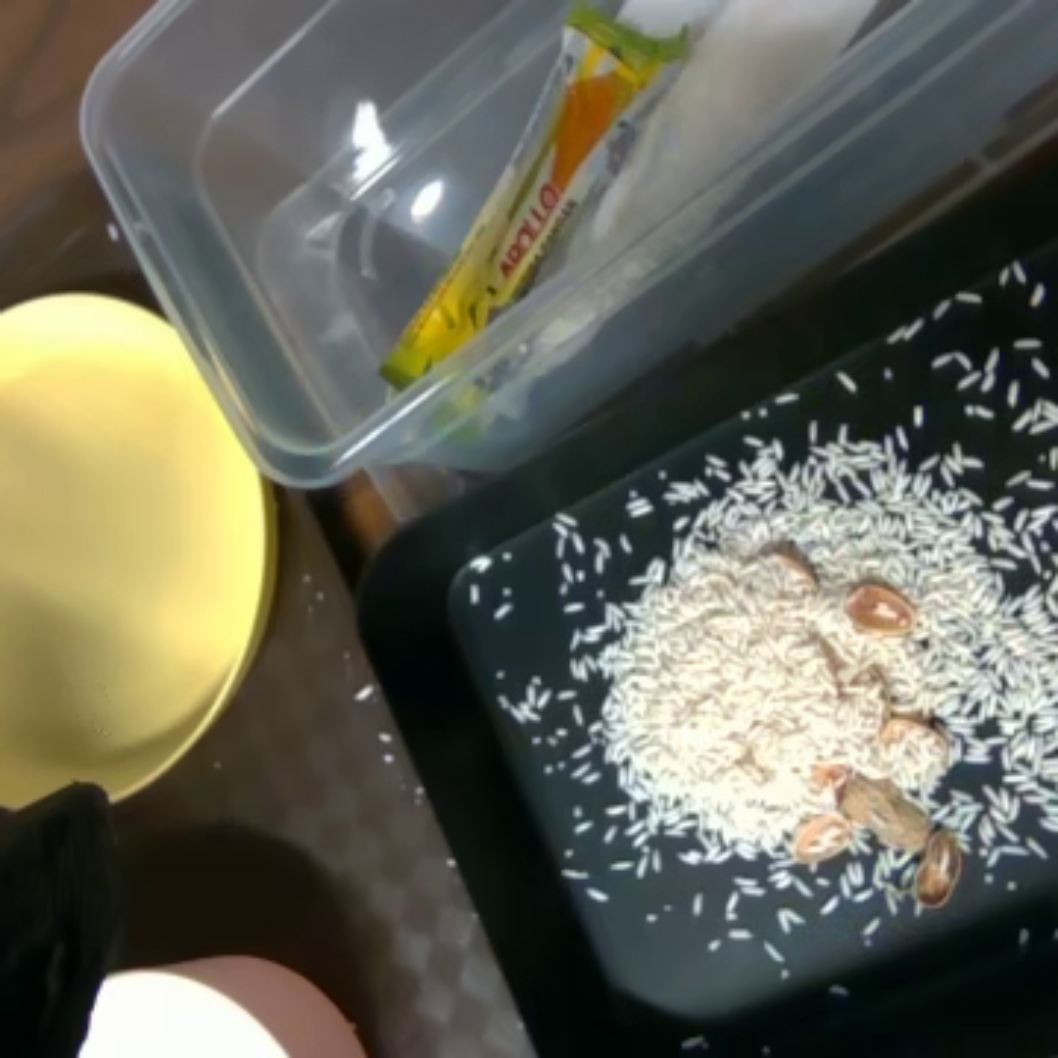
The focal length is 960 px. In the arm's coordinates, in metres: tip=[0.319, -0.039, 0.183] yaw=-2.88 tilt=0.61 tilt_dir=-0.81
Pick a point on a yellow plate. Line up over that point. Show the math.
Yellow plate: at (69, 524)
Spot straight below the gripper: (790, 707)
Error right in the image ≈ -0.265 m
Error up in the image ≈ 0.059 m
Image right, in the arm's axes = (cos(yaw), sin(yaw)) = (cos(-2.88), sin(-2.88)) = (-0.966, -0.259)
Image up, in the arm's axes = (-sin(yaw), cos(yaw)) = (0.259, -0.966)
Move = error right * image right + error up * image up = -0.265 * (-0.966, -0.259) + 0.059 * (0.259, -0.966) = (0.271, 0.012) m
Target = tip + move = (0.319, -0.039) + (0.271, 0.012) = (0.590, -0.027) m
Distance to move = sqrt(0.271^2 + 0.012^2) = 0.271 m
Lined up to begin with (within 0.02 m)? 0.271 >= 0.02, so no
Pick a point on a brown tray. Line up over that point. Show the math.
Brown tray: at (289, 868)
Spot straight below the gripper: (790, 707)
Error right in the image ≈ -0.167 m
Error up in the image ≈ -0.060 m
Image right, in the arm's axes = (cos(yaw), sin(yaw)) = (cos(-2.88), sin(-2.88)) = (-0.966, -0.259)
Image up, in the arm's axes = (-sin(yaw), cos(yaw)) = (0.259, -0.966)
Move = error right * image right + error up * image up = -0.167 * (-0.966, -0.259) + (-0.060) * (0.259, -0.966) = (0.146, 0.101) m
Target = tip + move = (0.319, -0.039) + (0.146, 0.101) = (0.465, 0.062) m
Distance to move = sqrt(0.146^2 + 0.101^2) = 0.178 m
Lined up to begin with (within 0.02 m)? 0.178 >= 0.02, so no
